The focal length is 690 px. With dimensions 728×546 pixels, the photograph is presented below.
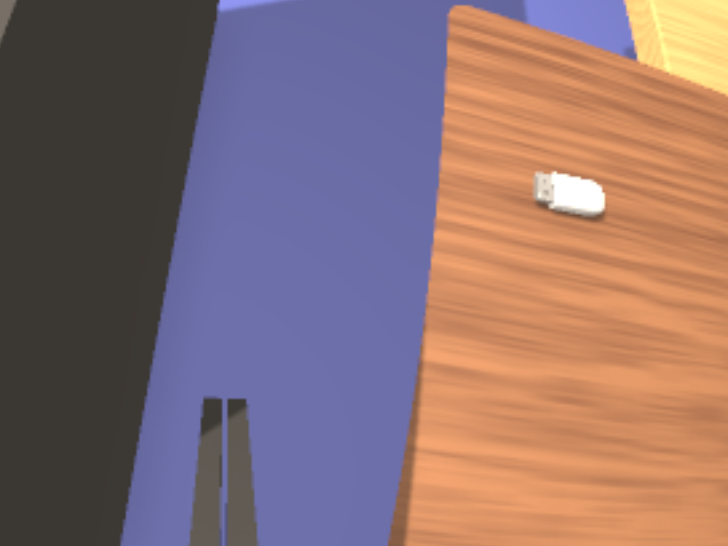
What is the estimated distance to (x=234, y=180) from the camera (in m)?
0.938

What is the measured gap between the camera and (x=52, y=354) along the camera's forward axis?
0.163m

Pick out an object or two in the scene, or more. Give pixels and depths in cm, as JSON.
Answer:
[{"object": "plug", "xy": [568, 194], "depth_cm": 32.7}]

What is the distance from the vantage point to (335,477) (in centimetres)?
86.3

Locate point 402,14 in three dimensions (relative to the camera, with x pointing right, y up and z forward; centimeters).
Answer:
(7.5, 43.0, 110.6)

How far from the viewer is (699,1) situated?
1.387 feet

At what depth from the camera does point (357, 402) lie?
89.9 centimetres

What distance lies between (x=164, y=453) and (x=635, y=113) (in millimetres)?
671

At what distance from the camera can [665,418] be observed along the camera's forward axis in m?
0.317

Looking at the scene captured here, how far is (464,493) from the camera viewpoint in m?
0.280

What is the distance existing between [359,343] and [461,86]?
615 millimetres

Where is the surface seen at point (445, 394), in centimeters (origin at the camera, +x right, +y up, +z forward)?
(3.5, -5.2, 29.0)

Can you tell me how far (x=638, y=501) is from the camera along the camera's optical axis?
30.1cm
